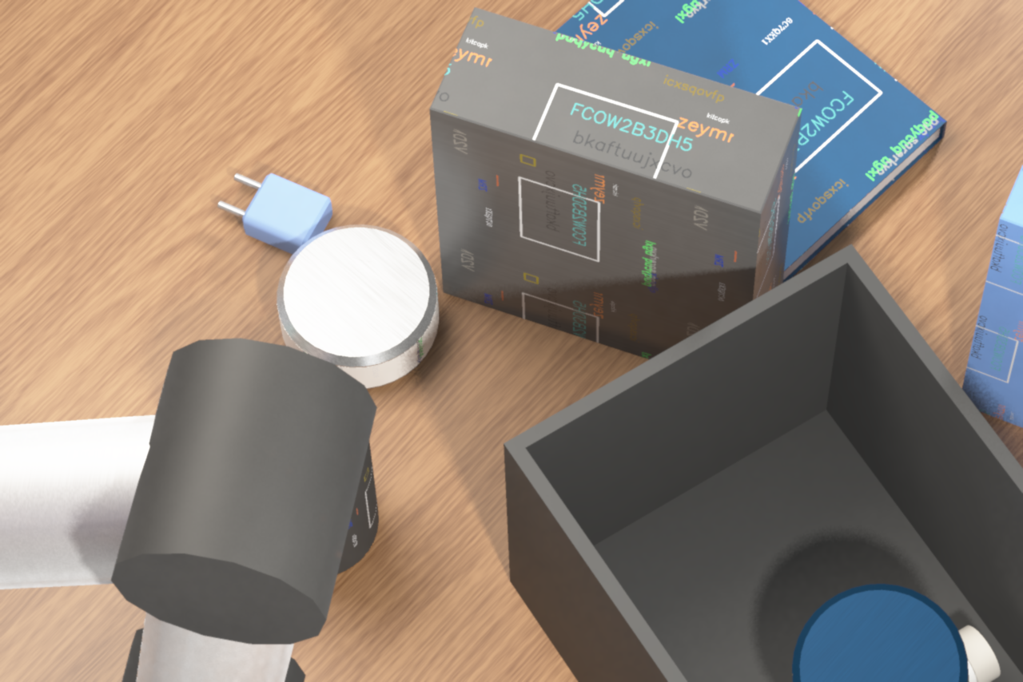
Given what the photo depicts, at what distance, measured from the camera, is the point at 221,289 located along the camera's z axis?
1.917 meters

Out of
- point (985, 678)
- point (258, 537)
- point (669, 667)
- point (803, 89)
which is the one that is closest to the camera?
point (258, 537)

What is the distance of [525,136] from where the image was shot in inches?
68.06

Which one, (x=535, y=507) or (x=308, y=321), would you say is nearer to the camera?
(x=535, y=507)

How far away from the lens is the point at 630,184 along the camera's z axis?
5.676 ft

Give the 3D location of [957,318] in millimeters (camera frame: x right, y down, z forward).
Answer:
(239, -12, 1902)

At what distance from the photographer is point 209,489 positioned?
132.4 centimetres

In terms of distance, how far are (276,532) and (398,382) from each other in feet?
1.872

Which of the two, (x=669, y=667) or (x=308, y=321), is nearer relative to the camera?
(x=669, y=667)

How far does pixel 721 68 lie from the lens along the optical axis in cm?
195.2

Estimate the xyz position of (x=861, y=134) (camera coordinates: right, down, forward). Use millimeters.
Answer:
(191, -113, 1932)

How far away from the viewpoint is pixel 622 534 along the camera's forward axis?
1.845 meters

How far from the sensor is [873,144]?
1.929 metres

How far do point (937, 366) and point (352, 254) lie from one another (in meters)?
0.348

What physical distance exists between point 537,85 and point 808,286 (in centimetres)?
16.6

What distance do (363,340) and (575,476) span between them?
171mm

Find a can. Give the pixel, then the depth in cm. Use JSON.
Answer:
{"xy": [360, 303], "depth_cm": 187.2}

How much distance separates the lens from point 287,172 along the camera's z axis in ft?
6.394
